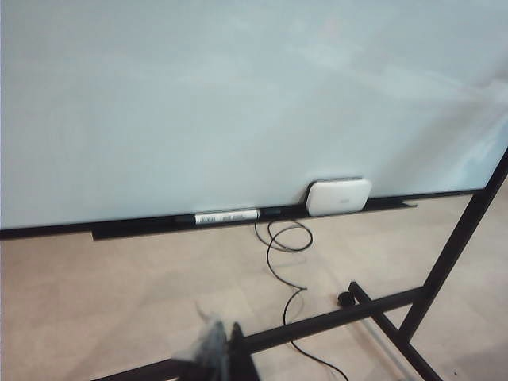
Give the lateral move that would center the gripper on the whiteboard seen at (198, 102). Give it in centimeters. Left 7.5 cm.
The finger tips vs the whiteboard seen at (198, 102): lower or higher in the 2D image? Lower.
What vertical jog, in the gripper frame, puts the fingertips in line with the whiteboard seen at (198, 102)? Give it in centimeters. Down 4.6 cm.
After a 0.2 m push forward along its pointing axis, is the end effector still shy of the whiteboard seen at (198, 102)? Yes.
